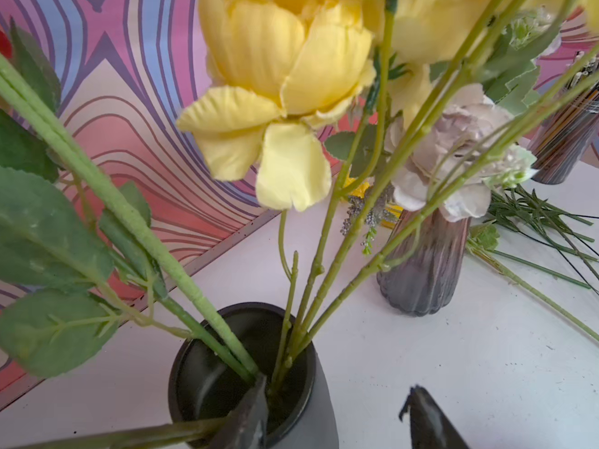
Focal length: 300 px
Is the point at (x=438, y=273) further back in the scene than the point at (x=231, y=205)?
no

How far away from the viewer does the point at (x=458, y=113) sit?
around 132 millimeters

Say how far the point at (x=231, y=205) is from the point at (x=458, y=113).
around 402 millimeters

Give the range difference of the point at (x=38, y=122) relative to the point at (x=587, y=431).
around -161 millimeters

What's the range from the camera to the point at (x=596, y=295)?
around 371 millimeters

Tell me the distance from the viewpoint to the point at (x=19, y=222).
around 125 millimeters

